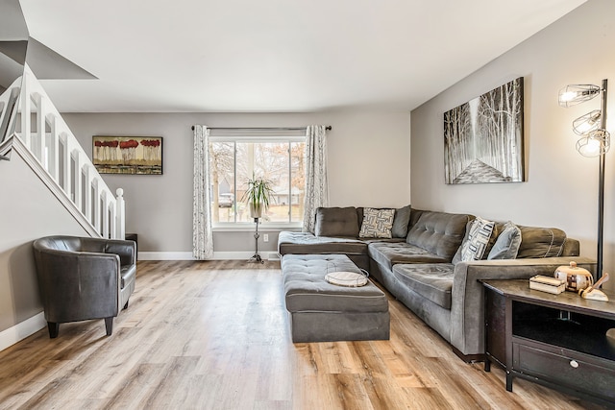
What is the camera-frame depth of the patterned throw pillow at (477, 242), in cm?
297.1
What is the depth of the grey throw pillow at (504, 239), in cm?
252.9
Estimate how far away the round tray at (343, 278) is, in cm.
282.2
